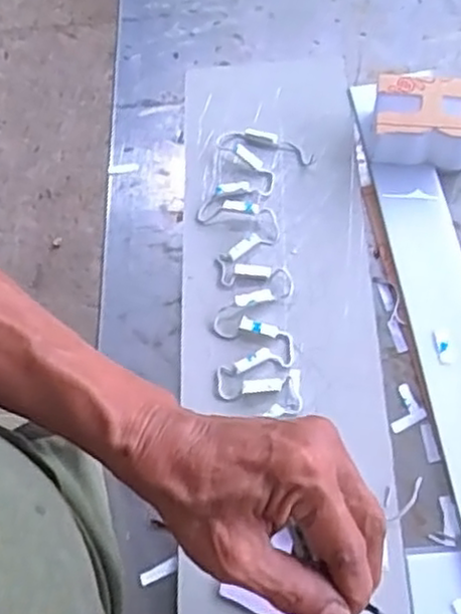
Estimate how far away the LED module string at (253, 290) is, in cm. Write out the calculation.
Endpoints: (258, 129), (249, 406)
True size ≈ 20.5 cm
Size in the image = √((258 − 249)² + (406 − 129)²) = 277 px
Focal length ≈ 730 px
Distance from the camera = focal length × true size ÷ size in the image = 730 × 20.5 ÷ 277 = 54.0 cm
